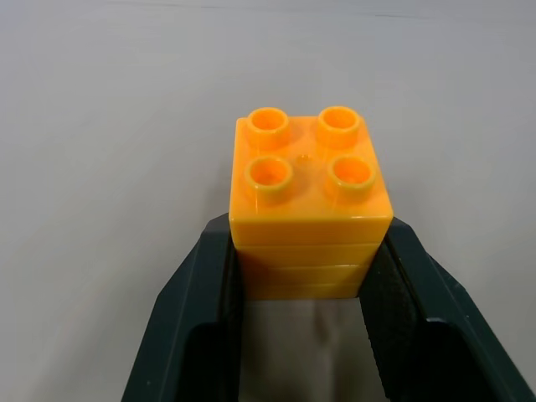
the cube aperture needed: 3.2 cm
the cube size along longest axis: 4.7 cm
